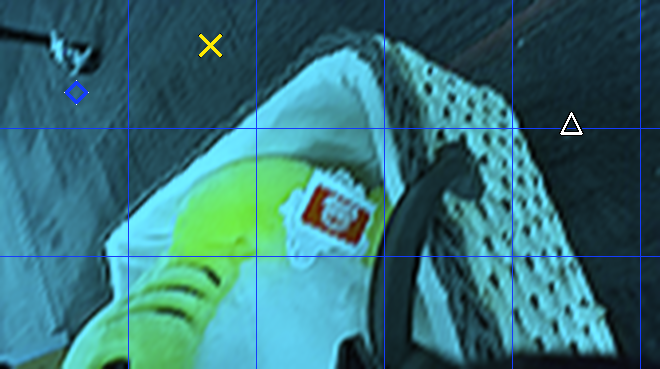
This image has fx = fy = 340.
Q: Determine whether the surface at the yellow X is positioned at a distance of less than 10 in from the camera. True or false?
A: False
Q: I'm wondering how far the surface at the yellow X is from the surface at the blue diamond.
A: 24.8 in
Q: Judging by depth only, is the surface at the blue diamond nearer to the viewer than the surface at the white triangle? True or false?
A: False
